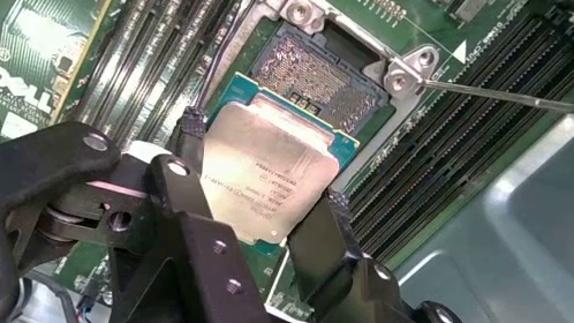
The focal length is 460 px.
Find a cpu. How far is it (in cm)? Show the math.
Location: (272, 165)
Edges: (204, 135), (315, 199)
Size in the image = √((315 − 204)² + (199 − 135)²) = 128 px
Physical size ≈ 4.2 cm
Depth = focal length × physical size / size in the image = 460 × 4.2 / 128 = 15.1 cm
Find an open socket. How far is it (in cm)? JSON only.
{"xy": [321, 62], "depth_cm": 17.2}
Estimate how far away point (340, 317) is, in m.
0.110
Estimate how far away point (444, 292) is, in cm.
19.6
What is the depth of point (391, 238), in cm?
21.5
